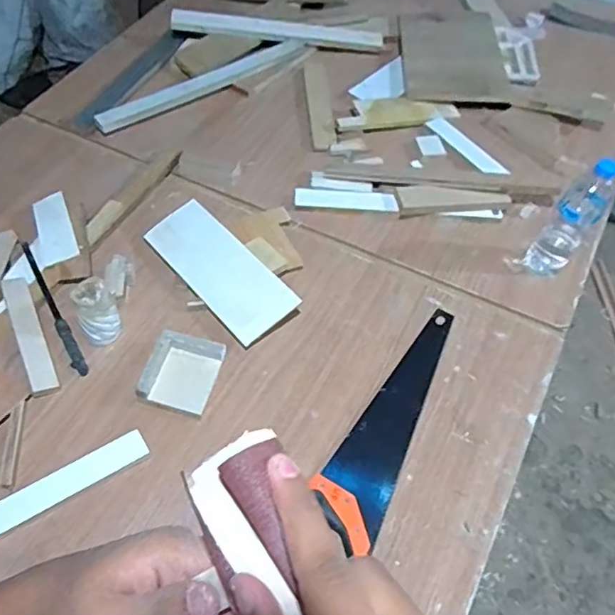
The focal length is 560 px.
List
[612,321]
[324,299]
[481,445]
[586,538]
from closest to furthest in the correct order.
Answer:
[481,445] < [324,299] < [586,538] < [612,321]

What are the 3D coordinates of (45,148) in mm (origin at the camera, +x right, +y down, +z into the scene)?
(-566, -334, 1175)

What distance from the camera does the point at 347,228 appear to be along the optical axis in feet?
3.71

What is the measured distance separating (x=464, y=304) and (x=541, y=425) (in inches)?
35.55

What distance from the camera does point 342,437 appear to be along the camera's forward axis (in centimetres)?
83.5

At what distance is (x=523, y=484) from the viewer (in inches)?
64.12

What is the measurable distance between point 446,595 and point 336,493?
18.5cm

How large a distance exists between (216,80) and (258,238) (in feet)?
1.75

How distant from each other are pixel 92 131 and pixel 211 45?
37.9 cm

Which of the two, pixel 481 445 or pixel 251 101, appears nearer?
pixel 481 445

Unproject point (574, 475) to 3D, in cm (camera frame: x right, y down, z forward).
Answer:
(73.1, 48.7, 166.5)

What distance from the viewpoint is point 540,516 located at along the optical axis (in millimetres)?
1576

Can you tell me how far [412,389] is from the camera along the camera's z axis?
909 mm

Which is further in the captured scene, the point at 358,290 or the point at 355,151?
the point at 355,151

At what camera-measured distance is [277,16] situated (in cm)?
152.9

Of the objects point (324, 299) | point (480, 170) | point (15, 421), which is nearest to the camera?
point (15, 421)

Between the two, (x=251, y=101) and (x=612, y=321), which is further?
(x=612, y=321)

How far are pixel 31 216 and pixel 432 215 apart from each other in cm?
76.2

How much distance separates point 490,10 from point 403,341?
113.4 centimetres

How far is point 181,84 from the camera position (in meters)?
1.33

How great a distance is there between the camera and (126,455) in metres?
0.77

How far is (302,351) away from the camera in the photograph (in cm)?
93.5

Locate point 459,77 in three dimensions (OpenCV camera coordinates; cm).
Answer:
(32.7, -51.1, 143.4)
